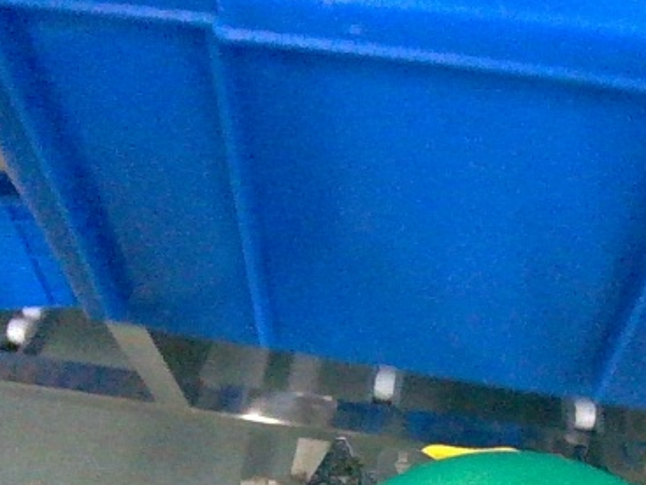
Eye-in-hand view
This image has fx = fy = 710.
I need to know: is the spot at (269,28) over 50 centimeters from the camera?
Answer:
No.
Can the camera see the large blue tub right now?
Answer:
Yes.
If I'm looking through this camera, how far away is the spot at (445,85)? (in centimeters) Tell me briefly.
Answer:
Around 19.3 centimeters.
